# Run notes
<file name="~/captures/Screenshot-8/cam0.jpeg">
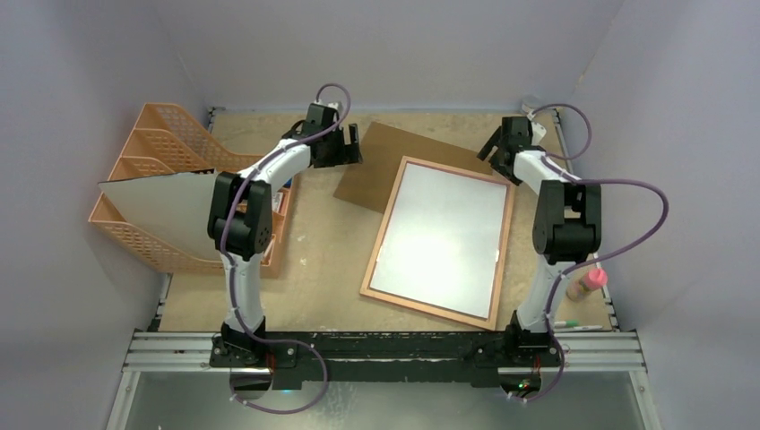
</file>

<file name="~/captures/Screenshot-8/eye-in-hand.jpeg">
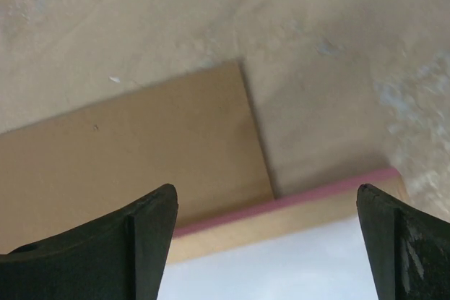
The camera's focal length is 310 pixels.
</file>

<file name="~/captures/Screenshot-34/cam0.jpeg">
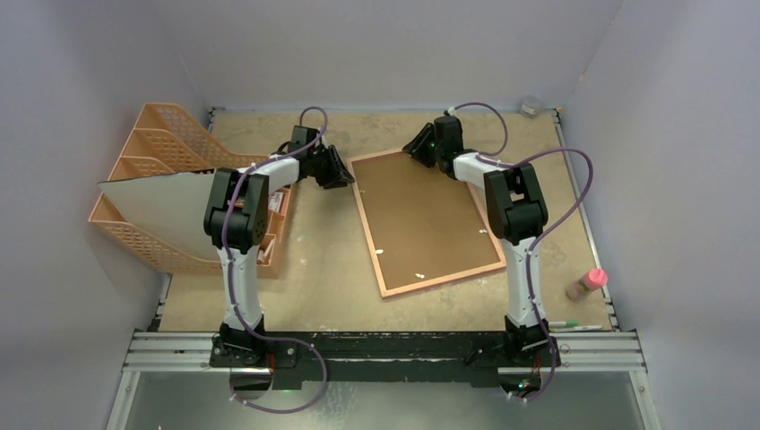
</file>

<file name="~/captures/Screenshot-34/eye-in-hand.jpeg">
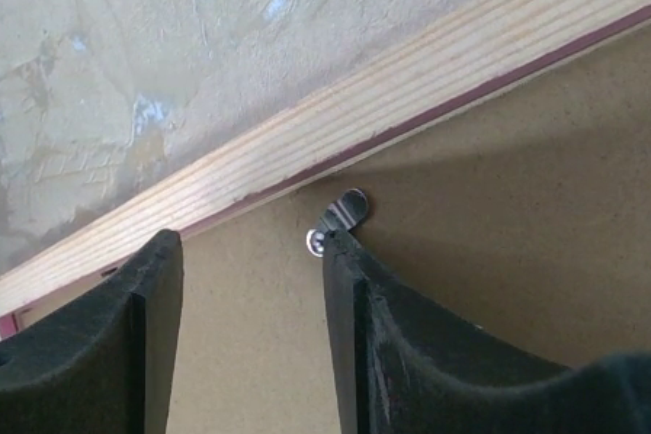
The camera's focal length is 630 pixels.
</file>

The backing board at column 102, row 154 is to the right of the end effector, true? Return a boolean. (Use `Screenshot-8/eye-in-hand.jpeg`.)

False

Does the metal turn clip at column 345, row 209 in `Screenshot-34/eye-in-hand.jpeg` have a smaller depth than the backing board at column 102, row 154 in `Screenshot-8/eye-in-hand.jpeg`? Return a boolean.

True

